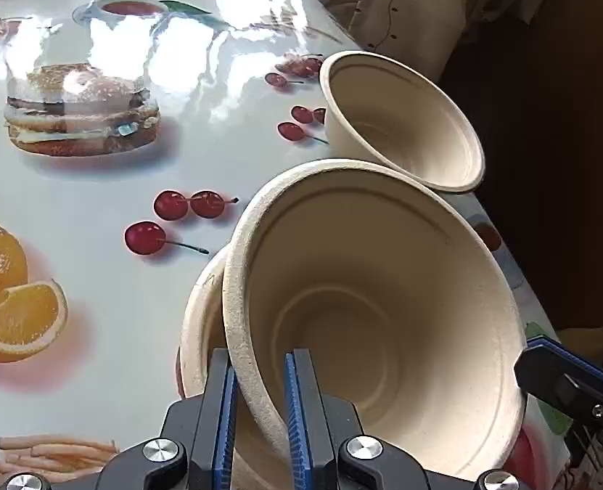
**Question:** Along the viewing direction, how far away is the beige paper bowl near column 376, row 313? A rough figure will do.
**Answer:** 20 centimetres

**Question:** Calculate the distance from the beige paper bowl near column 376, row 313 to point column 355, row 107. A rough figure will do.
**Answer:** 18 centimetres

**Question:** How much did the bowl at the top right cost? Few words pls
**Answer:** Can't tell from the photo

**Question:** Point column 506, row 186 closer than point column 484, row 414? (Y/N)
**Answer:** N

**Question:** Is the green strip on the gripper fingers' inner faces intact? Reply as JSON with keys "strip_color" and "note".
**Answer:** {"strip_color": "blue", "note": "The strips on the gripper fingers are blue, not green; no obvious damage visible."}

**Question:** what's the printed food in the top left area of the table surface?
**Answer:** a burger or sandwich

